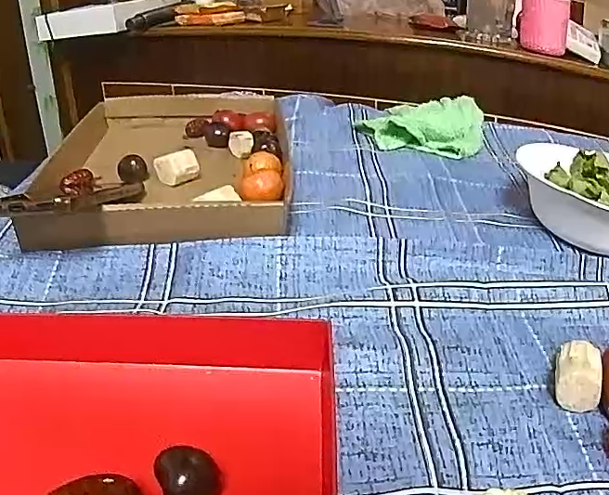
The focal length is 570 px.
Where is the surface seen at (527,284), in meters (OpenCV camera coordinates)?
(0.149, 0.018, 0.360)

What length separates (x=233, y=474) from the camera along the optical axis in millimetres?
231

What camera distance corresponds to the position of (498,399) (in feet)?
0.924

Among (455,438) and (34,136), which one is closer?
(455,438)

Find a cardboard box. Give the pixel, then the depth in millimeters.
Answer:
(158, 219), 387 millimeters

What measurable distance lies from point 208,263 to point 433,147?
1.094ft

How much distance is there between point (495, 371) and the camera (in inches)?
11.88

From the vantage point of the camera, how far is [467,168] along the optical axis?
0.577 metres

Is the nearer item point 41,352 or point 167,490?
point 167,490

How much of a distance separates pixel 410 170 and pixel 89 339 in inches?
14.65

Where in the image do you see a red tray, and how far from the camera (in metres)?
(121, 340), 0.284 metres

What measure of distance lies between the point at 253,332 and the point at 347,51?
0.734m

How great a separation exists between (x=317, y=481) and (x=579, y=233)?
0.310m

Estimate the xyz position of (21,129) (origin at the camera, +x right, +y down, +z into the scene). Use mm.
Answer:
(-724, -345, 1364)

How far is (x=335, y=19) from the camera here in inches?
38.80

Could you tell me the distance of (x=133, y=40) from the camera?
103.2 cm

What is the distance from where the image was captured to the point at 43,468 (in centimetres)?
22.6

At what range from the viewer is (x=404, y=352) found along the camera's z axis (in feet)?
1.013

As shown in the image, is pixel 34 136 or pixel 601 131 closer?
pixel 601 131
